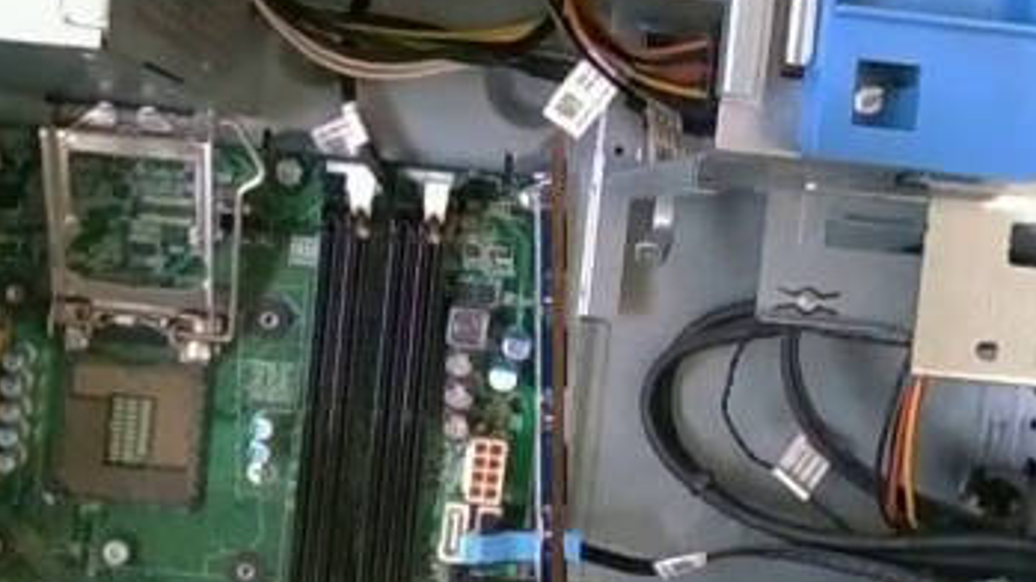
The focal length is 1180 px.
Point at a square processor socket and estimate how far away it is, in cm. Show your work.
Pixel: (135, 414)
Endpoints: (62, 428), (201, 435)
Apparent size = √((201 − 62)² + (435 − 428)²) = 139 px
Physical size ≈ 4.1 cm
Depth = focal length × physical size / apparent size = 1180 × 4.1 / 139 = 34.8 cm
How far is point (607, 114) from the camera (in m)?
0.35
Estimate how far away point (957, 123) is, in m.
0.19
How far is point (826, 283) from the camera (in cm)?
30.3
